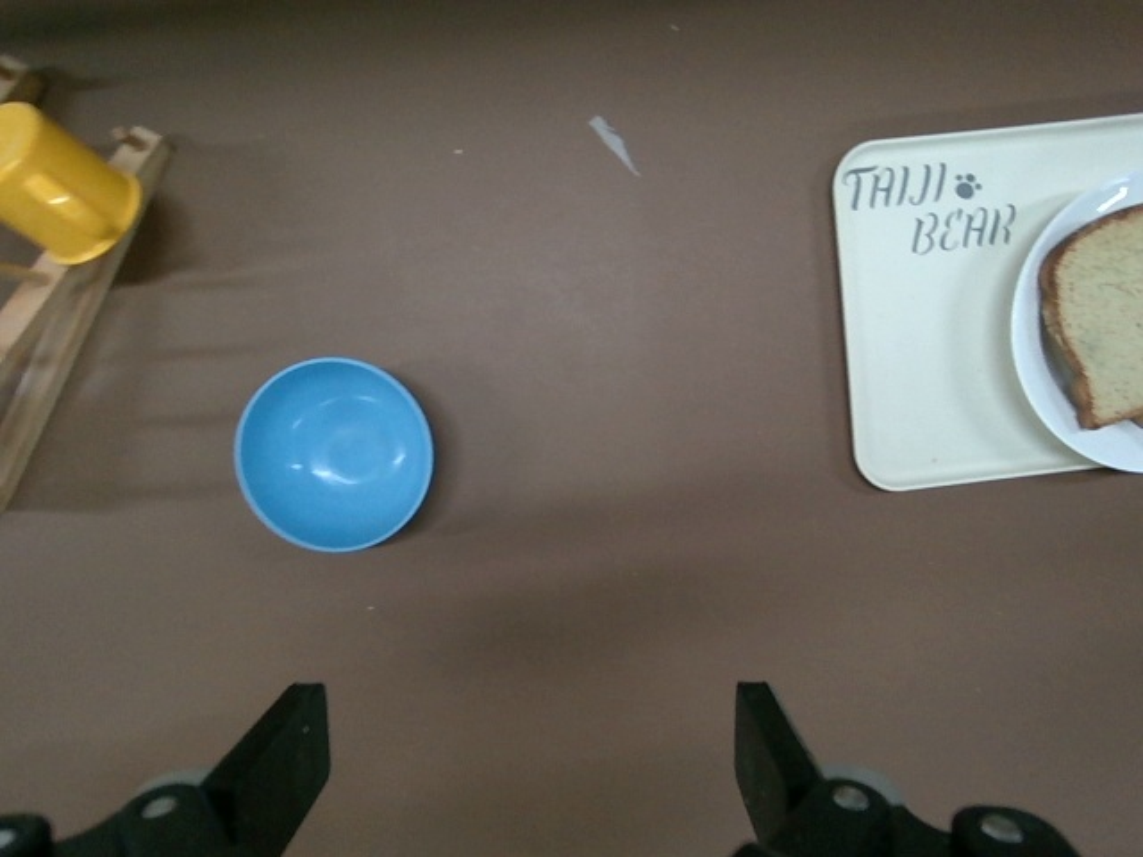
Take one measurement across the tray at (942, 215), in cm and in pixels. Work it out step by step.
Real span: about 26.5 cm
Edges: (985, 130), (1013, 475)
Span in pixels = sqrt((1013 - 985)^2 + (475 - 130)^2) = 346 px
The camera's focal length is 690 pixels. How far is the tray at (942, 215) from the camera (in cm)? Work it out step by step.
Distance = focal length * real span / span in pixels = 690 * 26.5 / 346 = 52.8 cm
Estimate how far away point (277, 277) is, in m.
0.511
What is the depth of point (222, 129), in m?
0.502
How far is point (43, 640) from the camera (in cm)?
52.5
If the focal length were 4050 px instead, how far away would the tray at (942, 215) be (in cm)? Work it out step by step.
Distance = focal length * real span / span in pixels = 4050 * 26.5 / 346 = 310.2 cm
